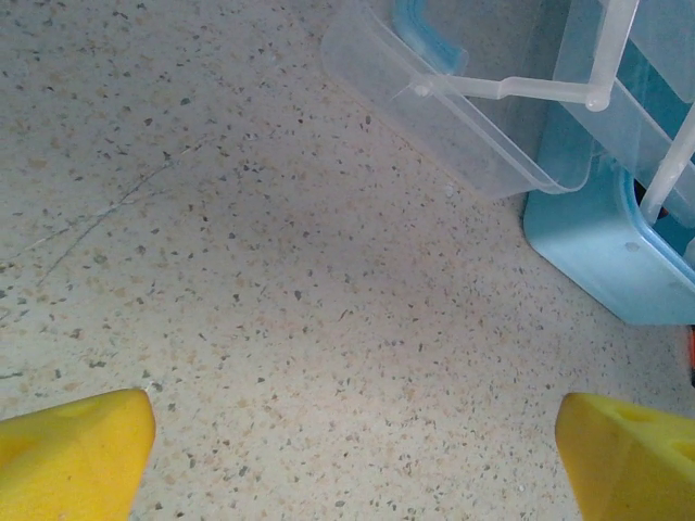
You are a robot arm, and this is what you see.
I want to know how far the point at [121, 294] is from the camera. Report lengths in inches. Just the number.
6.1
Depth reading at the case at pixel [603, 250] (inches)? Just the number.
9.6
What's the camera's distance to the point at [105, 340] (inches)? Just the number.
5.9
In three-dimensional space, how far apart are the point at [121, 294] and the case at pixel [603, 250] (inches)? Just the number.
9.8
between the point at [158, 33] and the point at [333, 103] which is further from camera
point at [333, 103]
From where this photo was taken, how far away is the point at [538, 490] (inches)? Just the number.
9.6
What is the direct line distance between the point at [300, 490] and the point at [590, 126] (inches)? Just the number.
8.2
